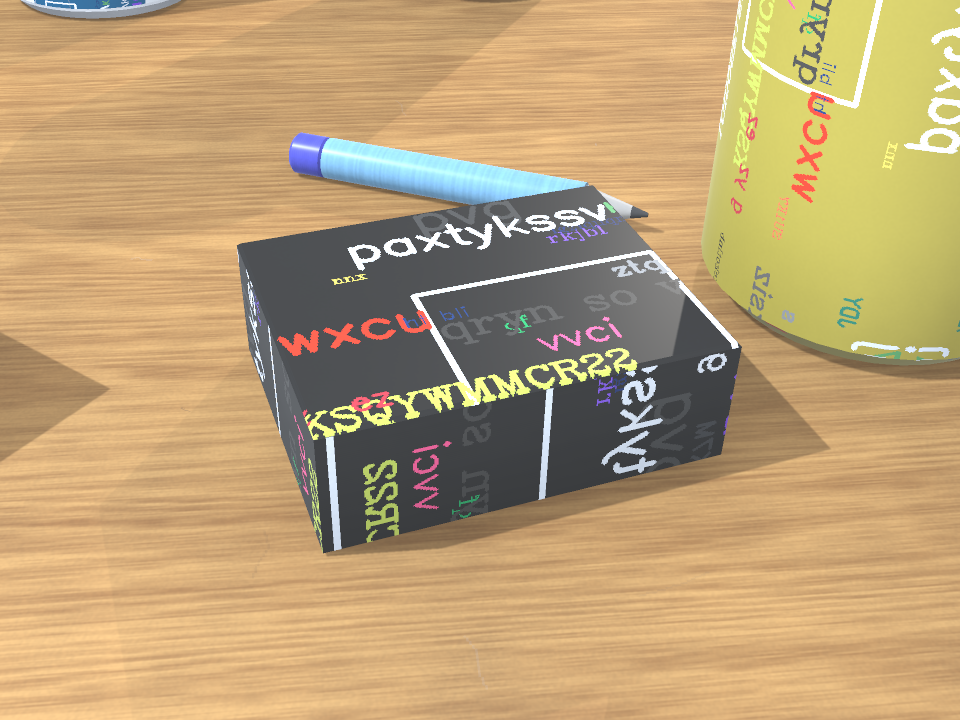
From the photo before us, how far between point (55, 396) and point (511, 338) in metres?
0.10

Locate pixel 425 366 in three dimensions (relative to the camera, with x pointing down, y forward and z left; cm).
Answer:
(0.1, 21.9, 1.0)

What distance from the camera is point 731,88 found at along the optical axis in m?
0.27

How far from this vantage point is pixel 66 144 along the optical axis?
353mm

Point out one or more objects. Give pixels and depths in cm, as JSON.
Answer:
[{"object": "box", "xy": [478, 361], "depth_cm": 22.1}]

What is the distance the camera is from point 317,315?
0.761 ft

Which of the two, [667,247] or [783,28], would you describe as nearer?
[783,28]

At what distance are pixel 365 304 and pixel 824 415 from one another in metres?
0.10

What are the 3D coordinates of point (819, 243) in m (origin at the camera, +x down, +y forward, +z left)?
(-0.025, 0.255, -0.074)

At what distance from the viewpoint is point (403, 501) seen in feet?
0.72

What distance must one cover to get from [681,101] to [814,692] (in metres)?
0.24

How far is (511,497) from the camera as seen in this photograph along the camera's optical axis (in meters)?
0.23

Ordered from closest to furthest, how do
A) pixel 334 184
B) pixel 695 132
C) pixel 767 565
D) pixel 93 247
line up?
pixel 767 565
pixel 93 247
pixel 334 184
pixel 695 132

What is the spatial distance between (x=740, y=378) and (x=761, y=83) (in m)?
0.07

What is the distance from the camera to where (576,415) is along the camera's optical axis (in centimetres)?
22.3

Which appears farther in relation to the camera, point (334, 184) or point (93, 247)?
point (334, 184)

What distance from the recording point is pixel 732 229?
0.28 metres

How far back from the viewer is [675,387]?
0.747 ft
